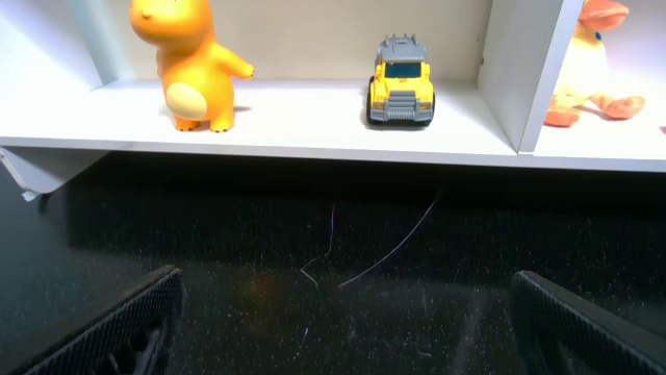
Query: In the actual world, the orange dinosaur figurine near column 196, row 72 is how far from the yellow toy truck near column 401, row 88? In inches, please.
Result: The vector from the orange dinosaur figurine near column 196, row 72 to the yellow toy truck near column 401, row 88 has a length of 7 inches.
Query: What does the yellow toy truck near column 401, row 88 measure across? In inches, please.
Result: From the image, the width of the yellow toy truck near column 401, row 88 is estimated at 2 inches.
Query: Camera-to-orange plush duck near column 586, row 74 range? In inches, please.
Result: The image puts the orange plush duck near column 586, row 74 at a depth of 13 inches.
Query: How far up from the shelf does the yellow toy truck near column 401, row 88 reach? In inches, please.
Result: In this pose, the height of the yellow toy truck near column 401, row 88 is 3 inches.
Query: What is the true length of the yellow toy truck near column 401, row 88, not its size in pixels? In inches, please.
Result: The actual length of the yellow toy truck near column 401, row 88 is close to 3 inches.
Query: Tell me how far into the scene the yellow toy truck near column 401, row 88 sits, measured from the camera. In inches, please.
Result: The camera sees the yellow toy truck near column 401, row 88 at a depth of 12 inches.
